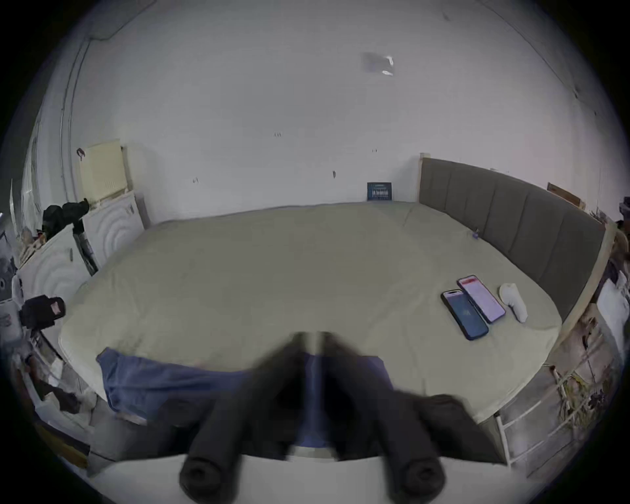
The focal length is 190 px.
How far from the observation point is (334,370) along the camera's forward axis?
69 mm

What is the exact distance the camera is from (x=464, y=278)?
424 millimetres

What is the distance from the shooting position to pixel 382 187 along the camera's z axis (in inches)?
46.05

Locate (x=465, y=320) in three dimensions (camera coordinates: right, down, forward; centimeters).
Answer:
(33.9, 15.4, 31.1)

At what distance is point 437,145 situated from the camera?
99.8 cm

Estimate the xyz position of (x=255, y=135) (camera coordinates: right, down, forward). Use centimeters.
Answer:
(-37.1, -73.1, 98.3)

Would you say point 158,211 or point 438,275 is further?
point 158,211

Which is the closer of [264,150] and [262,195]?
[264,150]

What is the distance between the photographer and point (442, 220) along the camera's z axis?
0.746 meters

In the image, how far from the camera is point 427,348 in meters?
0.286

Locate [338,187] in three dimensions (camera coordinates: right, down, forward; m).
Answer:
(0.151, -0.425, 1.169)

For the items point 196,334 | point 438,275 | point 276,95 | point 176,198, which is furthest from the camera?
point 176,198

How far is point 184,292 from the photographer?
453mm

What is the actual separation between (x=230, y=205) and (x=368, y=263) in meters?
1.061

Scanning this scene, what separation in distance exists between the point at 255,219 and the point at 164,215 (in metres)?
0.946

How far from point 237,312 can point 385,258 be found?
442 millimetres

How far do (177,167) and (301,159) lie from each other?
92.0 cm

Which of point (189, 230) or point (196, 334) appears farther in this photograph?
point (189, 230)

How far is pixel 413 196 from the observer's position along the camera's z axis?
1.192 m

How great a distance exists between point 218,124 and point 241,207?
60.6cm

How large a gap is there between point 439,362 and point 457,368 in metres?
0.041

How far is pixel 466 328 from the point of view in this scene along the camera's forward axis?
29.5 cm

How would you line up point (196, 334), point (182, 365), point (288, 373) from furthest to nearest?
point (196, 334) → point (182, 365) → point (288, 373)
